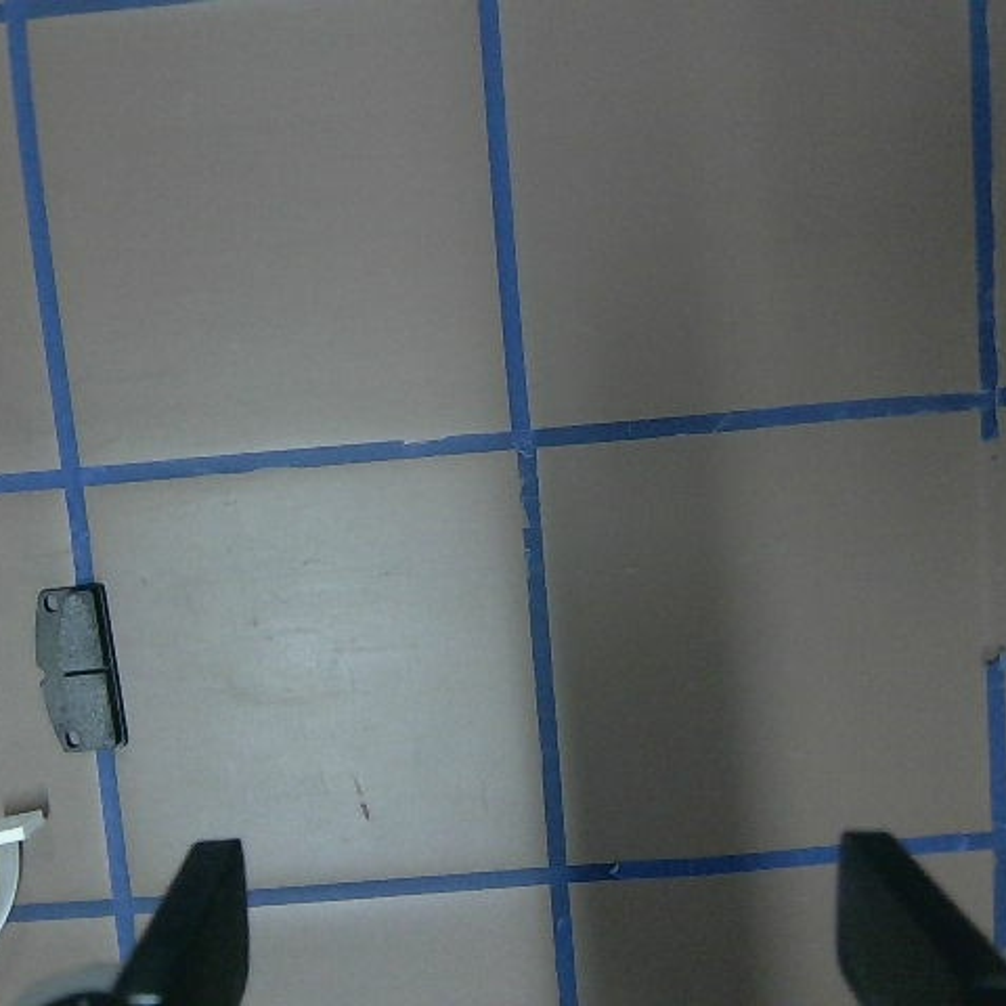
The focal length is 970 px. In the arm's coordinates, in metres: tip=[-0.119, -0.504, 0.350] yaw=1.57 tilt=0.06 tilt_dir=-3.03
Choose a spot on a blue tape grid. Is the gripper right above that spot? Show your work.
Blue tape grid: at (522, 439)
Spot straight below the gripper: (494, 579)
Gap right in the image: about 0.016 m
Gap up in the image: about 0.075 m
Image right, in the arm's axes = (cos(yaw), sin(yaw)) = (cos(1.57), sin(1.57)) = (0.001, 1.000)
Image up, in the arm's axes = (-sin(yaw), cos(yaw)) = (-1.000, 0.001)
Move = gap right * image right + gap up * image up = 0.016 * (0.001, 1.000) + 0.075 * (-1.000, 0.001) = (-0.075, 0.016) m
Goal = tip + move = (-0.119, -0.504) + (-0.075, 0.016) = (-0.194, -0.488) m
Distance to move = sqrt((-0.075)^2 + 0.016^2) = 0.077 m
Lined up (within 0.02 m)? 0.077 >= 0.02, so no
